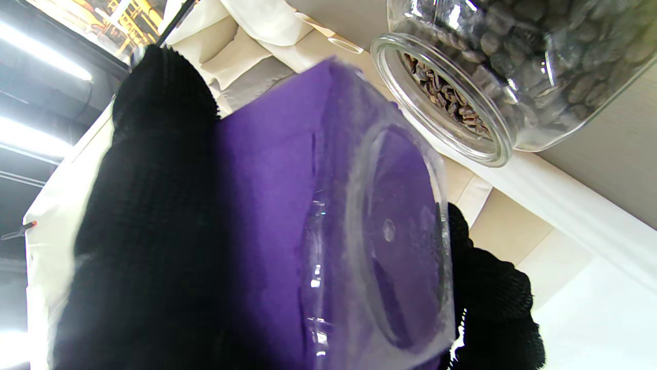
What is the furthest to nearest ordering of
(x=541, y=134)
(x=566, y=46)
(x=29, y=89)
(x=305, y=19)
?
(x=29, y=89)
(x=305, y=19)
(x=541, y=134)
(x=566, y=46)

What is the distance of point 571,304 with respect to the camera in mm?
327

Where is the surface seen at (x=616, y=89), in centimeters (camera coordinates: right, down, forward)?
(12.0, -4.4, 11.2)

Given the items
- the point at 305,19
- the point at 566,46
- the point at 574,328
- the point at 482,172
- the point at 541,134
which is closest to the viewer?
the point at 566,46

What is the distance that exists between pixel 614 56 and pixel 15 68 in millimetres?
3914

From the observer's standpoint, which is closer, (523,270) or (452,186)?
(523,270)

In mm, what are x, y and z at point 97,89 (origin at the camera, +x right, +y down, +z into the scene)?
(-2533, -1219, 3144)

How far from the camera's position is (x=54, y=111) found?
113.77 inches

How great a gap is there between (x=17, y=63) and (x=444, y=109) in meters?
3.854

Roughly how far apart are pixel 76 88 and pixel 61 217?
9.757 ft

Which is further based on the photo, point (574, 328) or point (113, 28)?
point (113, 28)

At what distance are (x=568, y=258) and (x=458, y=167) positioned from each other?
17.9cm

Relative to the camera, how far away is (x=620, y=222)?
324 mm

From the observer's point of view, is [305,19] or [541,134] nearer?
[541,134]

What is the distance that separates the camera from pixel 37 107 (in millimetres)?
2740

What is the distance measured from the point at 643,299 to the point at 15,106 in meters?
4.038

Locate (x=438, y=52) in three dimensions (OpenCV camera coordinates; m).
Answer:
(0.049, -0.060, 0.117)

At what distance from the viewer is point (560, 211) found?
353 millimetres

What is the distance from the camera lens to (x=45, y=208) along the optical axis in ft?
3.343

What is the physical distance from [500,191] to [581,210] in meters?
0.092

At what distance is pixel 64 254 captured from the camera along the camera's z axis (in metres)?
0.835

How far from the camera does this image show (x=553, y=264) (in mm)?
348

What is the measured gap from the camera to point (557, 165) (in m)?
0.363
